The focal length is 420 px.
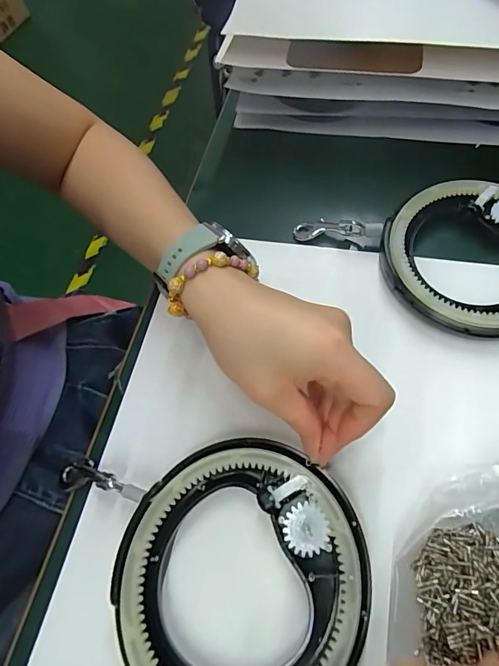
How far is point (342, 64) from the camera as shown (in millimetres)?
277

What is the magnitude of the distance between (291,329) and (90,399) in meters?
0.226

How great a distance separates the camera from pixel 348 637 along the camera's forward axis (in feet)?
0.725

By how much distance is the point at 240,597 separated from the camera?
25.9 cm

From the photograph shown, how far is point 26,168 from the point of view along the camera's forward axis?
0.310 m

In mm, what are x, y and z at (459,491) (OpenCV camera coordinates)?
(114, 83, 226)

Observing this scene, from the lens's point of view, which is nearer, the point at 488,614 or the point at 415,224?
the point at 488,614

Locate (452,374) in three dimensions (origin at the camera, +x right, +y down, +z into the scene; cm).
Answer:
(13.9, 2.6, 27.7)

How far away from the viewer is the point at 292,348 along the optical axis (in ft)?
0.710

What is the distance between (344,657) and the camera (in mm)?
218

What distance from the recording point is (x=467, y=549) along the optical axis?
22.6cm

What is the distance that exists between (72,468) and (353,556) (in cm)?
18.3

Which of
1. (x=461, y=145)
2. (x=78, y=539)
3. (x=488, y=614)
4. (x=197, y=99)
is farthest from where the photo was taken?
(x=197, y=99)

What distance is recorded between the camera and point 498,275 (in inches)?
11.71

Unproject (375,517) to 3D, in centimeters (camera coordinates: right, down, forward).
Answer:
(7.4, 10.3, 25.1)

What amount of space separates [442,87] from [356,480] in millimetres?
287

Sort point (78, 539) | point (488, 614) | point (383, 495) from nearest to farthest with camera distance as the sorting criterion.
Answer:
point (488, 614) → point (383, 495) → point (78, 539)

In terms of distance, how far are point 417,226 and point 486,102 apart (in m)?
0.109

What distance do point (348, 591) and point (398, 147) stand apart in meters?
0.343

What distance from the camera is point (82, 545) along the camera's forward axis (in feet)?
0.929

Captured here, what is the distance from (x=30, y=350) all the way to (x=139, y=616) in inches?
8.89

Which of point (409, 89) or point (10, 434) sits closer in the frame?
point (409, 89)
